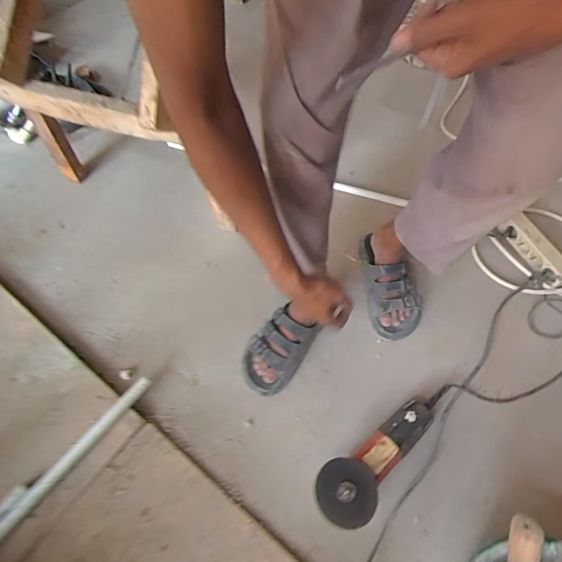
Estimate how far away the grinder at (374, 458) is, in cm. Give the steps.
Endpoints: (445, 385), (353, 529)
Real span ≈ 31.2 cm
Apparent span = √((445 − 353)² + (529 − 385)²) = 171 px
Focal length ≈ 390 px
Depth = focal length × real span / apparent span = 390 × 31.2 / 171 = 71.2 cm
